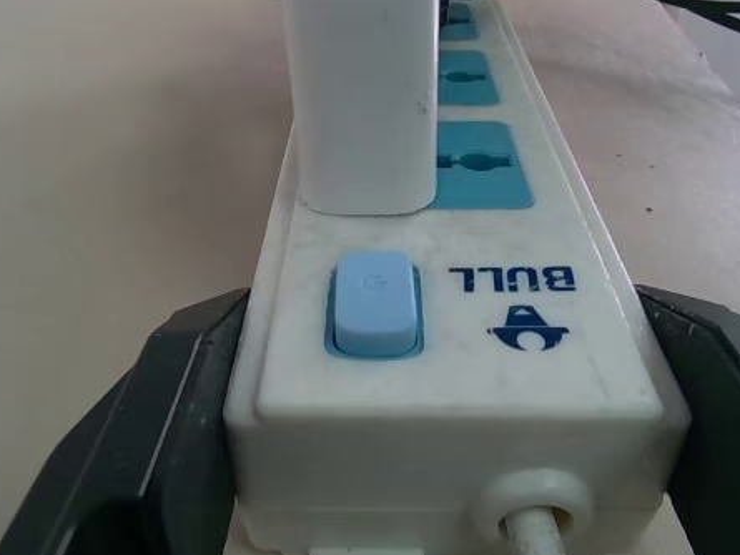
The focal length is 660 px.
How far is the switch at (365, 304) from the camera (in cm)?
8.9
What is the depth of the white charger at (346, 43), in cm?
9.6
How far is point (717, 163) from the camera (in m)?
0.21
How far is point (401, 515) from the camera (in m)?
0.09
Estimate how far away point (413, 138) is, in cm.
10.1
